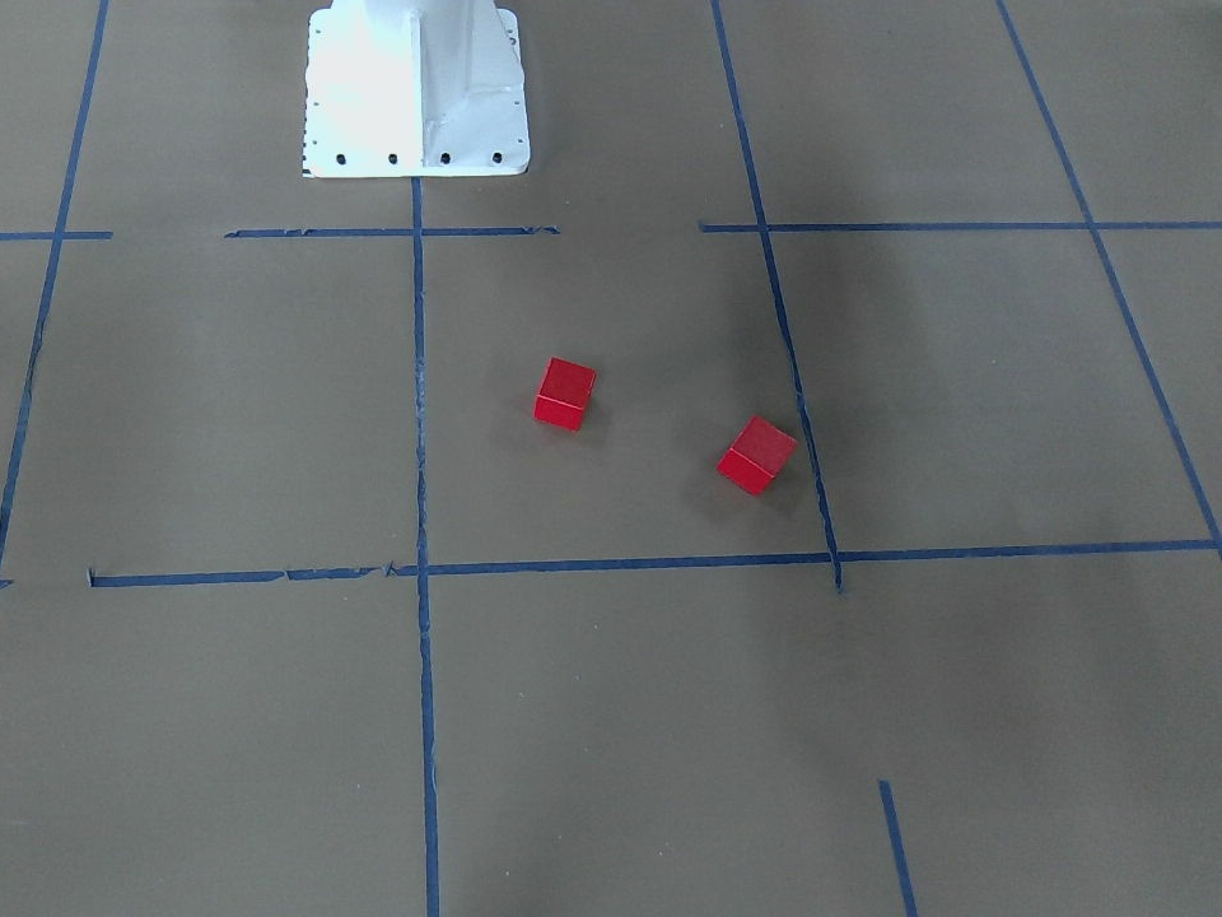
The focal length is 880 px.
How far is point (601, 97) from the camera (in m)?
1.096
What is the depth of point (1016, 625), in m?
0.842
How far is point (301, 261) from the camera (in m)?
0.974
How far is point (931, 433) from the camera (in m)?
0.922
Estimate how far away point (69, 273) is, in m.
0.957
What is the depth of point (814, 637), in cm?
82.4
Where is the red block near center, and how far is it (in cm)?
(564, 395), 86.3 cm
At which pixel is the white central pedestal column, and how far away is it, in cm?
(393, 87), 99.6 cm
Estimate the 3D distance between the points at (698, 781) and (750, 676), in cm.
10.8
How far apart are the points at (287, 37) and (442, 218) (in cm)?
34.7
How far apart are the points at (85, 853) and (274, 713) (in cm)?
18.2
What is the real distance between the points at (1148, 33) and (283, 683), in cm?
139.5
